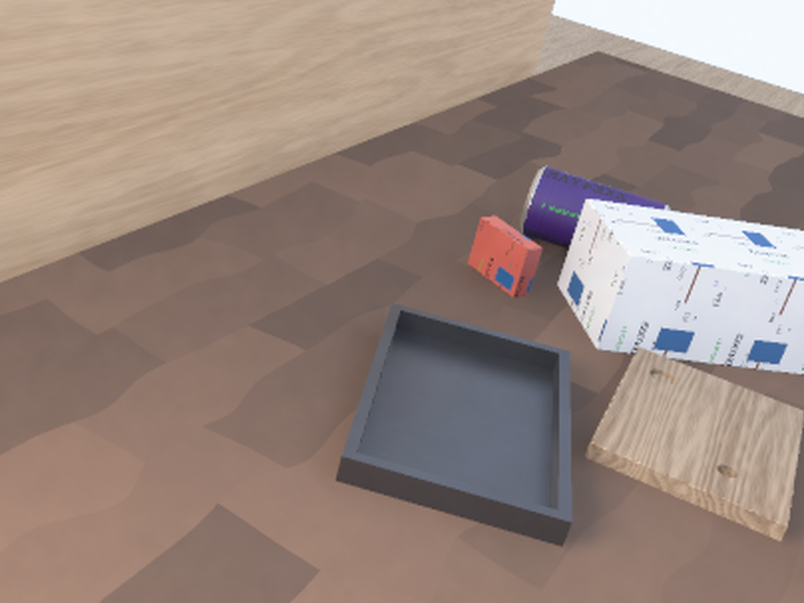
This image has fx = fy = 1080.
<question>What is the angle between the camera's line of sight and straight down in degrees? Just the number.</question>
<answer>63</answer>
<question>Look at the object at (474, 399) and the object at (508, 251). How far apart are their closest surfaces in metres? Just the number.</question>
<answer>0.101</answer>
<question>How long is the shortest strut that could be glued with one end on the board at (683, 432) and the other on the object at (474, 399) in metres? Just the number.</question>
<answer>0.014</answer>
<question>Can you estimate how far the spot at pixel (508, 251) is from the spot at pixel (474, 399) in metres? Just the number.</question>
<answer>0.195</answer>
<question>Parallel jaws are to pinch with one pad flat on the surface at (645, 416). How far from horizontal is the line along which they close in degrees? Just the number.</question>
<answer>90</answer>
